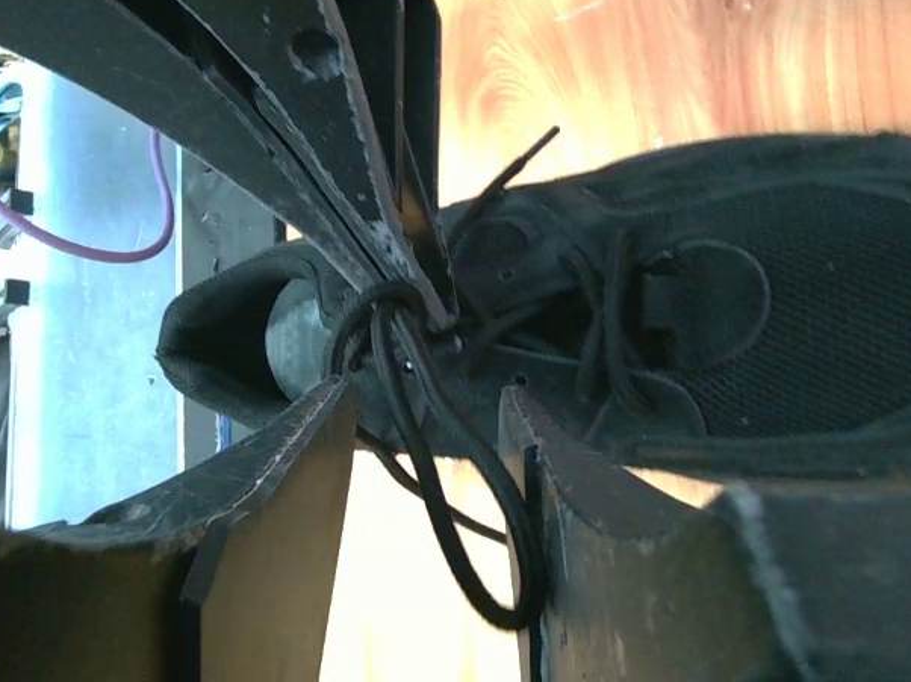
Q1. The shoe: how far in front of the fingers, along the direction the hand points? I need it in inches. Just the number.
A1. 0.3

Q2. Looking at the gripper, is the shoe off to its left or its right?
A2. right

